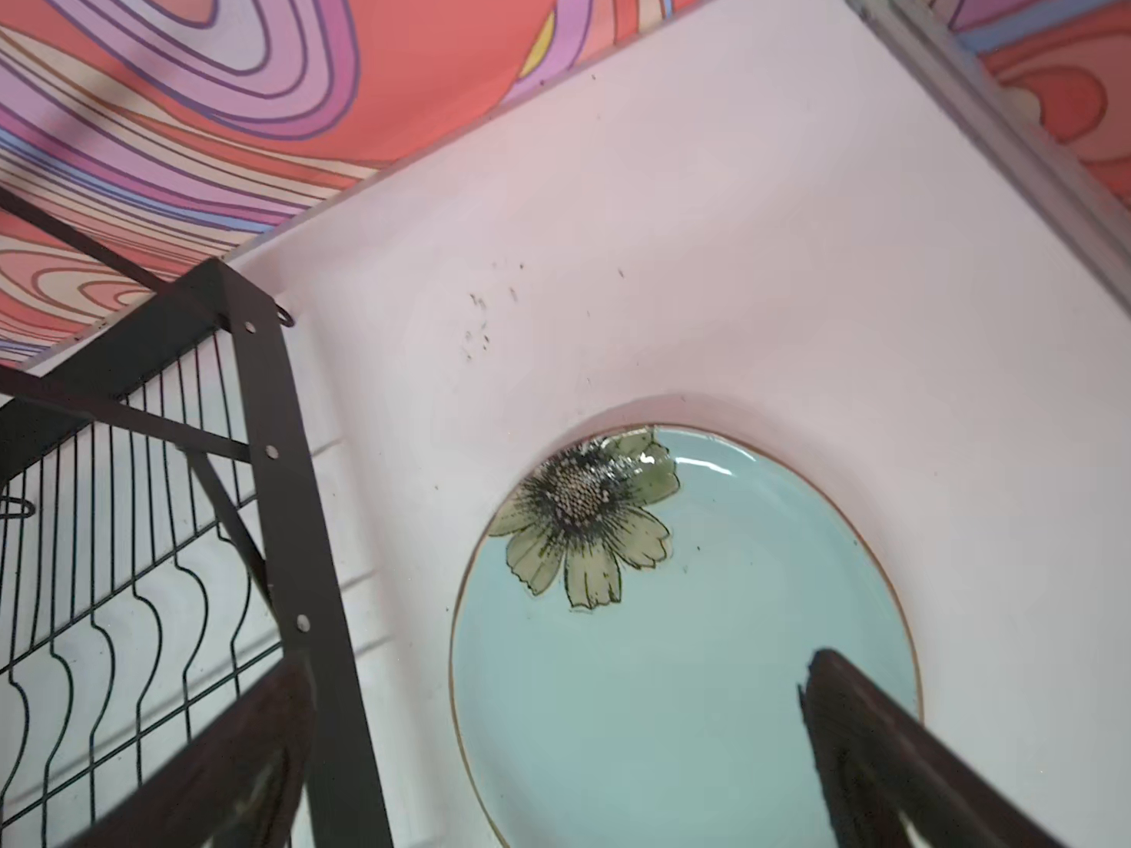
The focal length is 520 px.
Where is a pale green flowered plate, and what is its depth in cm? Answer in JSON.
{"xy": [665, 577], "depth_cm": 25.3}
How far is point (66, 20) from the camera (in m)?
0.341
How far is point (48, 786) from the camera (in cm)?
30.3
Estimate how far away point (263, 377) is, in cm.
32.4
